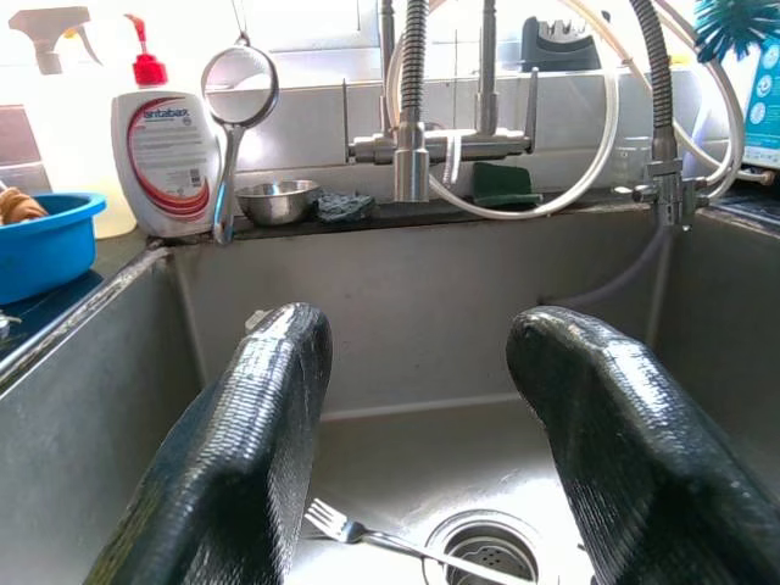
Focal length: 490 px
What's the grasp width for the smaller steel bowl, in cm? About 7.1 cm
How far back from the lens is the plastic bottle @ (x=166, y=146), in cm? About 44.1 cm
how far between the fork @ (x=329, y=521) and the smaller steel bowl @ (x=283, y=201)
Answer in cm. About 30.1 cm
